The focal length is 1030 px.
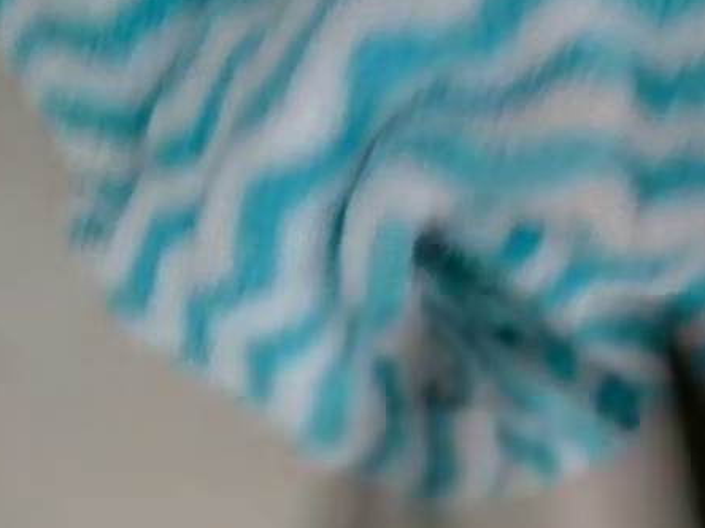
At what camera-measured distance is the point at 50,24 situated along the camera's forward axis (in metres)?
0.241

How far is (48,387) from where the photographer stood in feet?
0.958

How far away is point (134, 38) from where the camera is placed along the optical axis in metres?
0.235

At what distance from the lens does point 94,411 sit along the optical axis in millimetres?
291

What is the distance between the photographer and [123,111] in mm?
236

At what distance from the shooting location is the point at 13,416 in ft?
0.963

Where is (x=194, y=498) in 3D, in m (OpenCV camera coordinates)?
(-0.043, 0.066, 0.290)

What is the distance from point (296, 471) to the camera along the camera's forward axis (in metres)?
0.287

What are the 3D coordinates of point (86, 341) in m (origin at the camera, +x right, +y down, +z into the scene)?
(-0.071, 0.022, 0.290)

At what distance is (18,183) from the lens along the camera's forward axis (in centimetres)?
29.1

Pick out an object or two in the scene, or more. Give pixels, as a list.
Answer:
- towel (488, 107)
